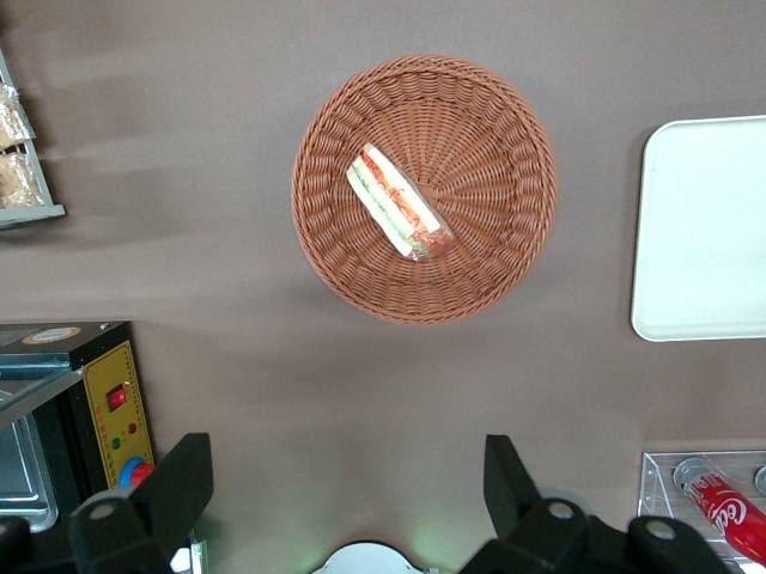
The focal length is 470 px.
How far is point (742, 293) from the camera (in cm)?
57.2
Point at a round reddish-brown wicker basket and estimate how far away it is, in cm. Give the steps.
Position in the image: (445, 118)
Edges: (424, 55), (424, 323)
Size in the image = 323 - 55 = 268 px
Actual size: about 29.0 cm
Depth = focal length * actual size / size in the image = 470 * 29.0 / 268 = 50.9 cm
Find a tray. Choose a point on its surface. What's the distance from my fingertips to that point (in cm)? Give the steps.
Where the fingertips would meet: pixel (351, 441), depth: about 16.3 cm
Tray: pixel (700, 254), depth: about 56.3 cm
Forward = object depth - fingertip depth = 56.3 - 16.3 = 40.0 cm
Right of the fingertips: about 39.6 cm
Down from the fingertips: about -10.0 cm
Total distance = sqrt(forward^2 + right^2 + down^2) = sqrt(40.0^2 + 39.6^2 + (-10.0)^2) = 57.2 cm
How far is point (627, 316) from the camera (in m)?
0.590
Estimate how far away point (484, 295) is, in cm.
54.4
